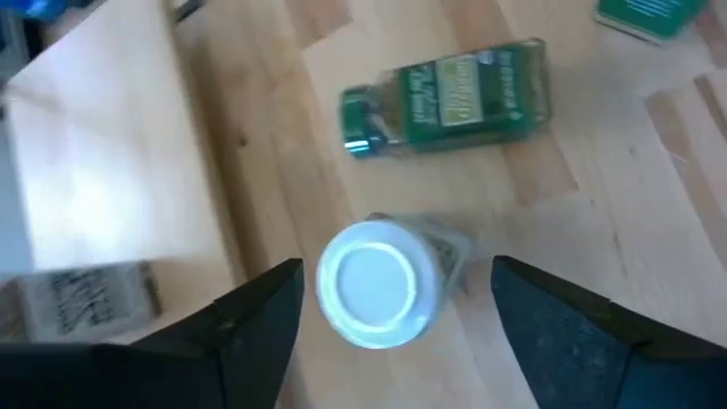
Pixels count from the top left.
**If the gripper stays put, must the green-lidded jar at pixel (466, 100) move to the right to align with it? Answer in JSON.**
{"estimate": false}

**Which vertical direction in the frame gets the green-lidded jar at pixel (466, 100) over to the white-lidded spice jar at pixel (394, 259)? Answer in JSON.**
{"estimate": "down"}

